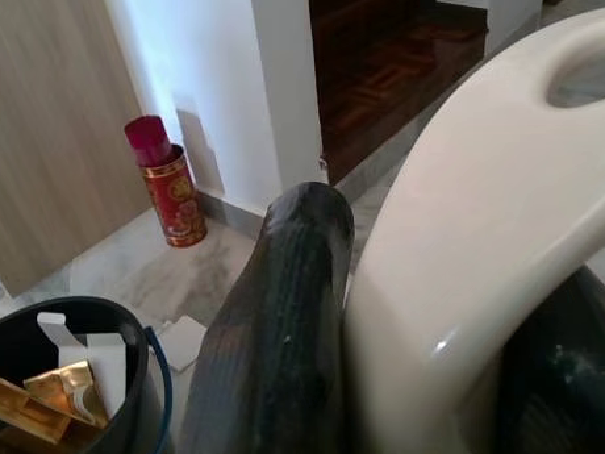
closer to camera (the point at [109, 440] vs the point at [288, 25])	The point at [109, 440]
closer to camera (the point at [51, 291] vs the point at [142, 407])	The point at [142, 407]
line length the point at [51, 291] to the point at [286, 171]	22 in
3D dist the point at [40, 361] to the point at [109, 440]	9 in
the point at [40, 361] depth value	31 in
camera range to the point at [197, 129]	44 in
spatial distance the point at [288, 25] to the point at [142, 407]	25 in
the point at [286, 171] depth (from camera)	41 in
